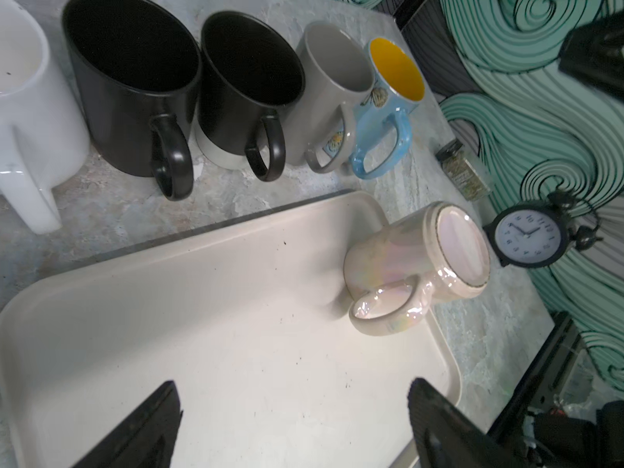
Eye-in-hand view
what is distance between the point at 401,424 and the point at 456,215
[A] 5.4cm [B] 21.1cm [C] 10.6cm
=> [B]
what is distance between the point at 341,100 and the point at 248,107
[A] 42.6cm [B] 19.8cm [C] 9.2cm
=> [C]
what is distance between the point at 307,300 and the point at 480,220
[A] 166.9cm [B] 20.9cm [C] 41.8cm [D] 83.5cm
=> [C]
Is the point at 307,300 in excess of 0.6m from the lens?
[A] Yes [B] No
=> [B]
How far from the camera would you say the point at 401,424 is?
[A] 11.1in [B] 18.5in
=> [A]
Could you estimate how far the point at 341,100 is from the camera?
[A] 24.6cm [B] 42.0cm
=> [A]
